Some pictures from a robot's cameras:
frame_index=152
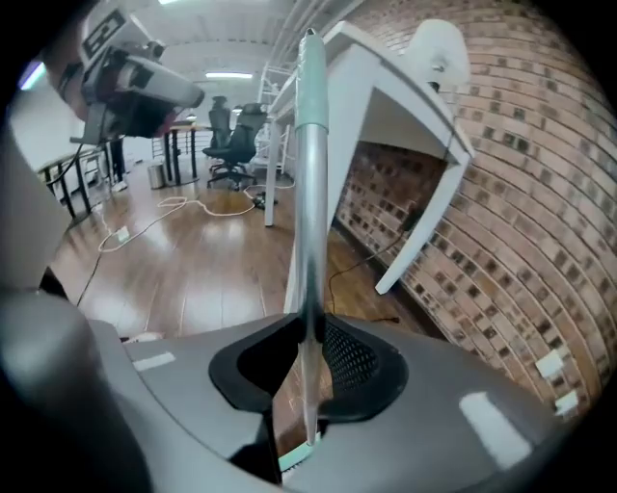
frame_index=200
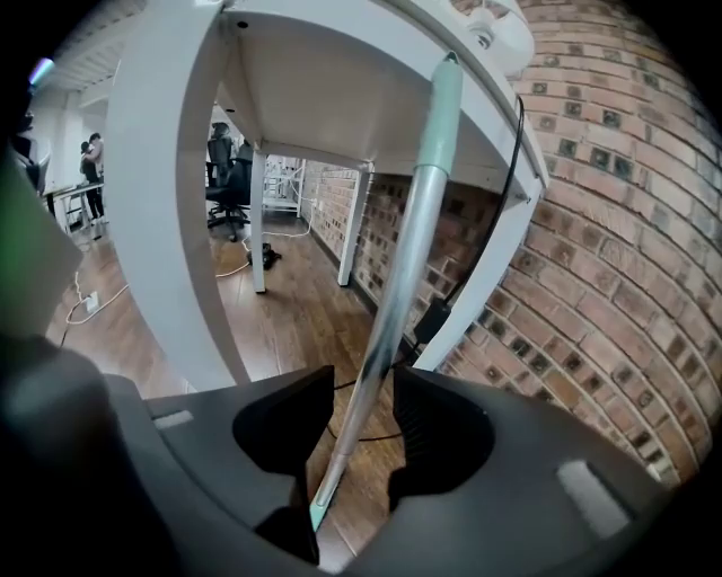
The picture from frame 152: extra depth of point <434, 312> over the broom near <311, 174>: 42.8 cm
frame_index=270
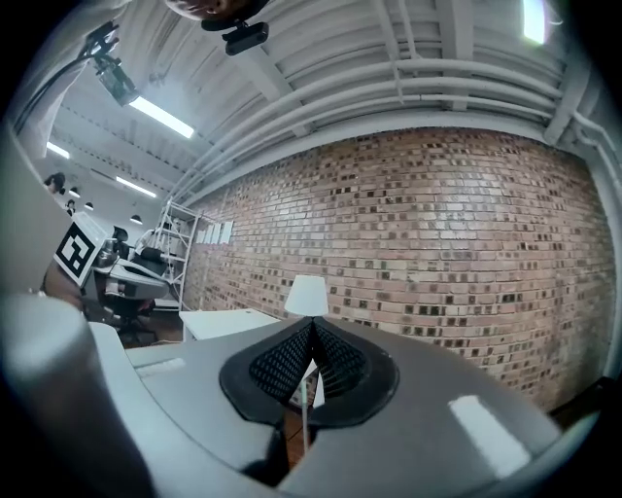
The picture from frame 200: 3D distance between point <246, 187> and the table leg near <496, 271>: 190.4 cm
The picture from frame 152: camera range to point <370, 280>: 79.4 cm
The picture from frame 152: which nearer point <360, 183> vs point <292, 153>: point <360, 183>
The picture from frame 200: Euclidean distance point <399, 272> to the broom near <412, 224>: 2.6 cm
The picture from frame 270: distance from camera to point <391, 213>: 86.3 cm
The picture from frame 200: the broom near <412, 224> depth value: 8.3 cm
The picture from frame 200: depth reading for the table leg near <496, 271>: 31.7 cm
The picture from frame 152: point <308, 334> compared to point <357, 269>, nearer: point <308, 334>
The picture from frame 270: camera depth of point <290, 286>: 107.7 cm
